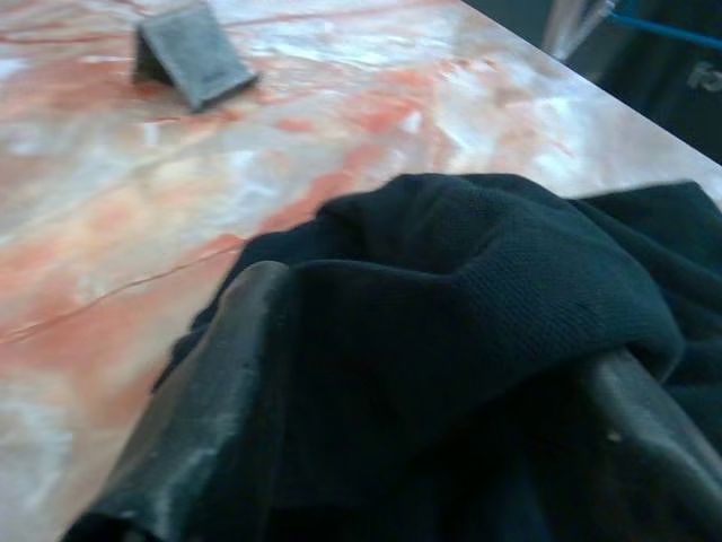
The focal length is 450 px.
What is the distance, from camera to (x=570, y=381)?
0.063 m

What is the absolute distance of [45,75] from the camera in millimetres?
309

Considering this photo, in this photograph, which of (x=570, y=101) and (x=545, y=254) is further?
(x=570, y=101)

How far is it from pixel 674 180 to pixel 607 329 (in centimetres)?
24.3

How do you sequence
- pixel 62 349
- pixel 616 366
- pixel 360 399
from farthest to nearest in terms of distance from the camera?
pixel 62 349 → pixel 360 399 → pixel 616 366

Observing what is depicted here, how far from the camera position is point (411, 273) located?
78 mm

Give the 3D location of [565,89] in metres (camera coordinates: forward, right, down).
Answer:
(0.332, 0.149, -0.134)

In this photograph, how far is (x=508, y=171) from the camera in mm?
250

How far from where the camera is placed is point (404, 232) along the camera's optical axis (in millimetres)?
106

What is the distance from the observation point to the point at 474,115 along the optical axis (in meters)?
0.295

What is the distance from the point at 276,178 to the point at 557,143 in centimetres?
17.1

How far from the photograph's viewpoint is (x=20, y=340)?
159mm

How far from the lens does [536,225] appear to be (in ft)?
0.242

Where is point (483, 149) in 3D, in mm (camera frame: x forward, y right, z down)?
(265, 70, -71)

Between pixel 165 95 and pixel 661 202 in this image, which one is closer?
pixel 661 202

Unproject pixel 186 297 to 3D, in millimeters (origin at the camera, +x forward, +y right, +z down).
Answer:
(174, -69, 10)

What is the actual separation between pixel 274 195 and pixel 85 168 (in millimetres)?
104

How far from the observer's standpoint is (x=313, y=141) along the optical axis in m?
0.260

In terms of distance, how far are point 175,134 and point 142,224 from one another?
80 millimetres

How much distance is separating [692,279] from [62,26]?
46.7cm

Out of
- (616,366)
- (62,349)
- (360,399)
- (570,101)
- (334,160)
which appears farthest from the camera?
(570,101)

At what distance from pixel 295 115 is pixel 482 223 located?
227mm

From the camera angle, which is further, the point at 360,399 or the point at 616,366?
the point at 360,399
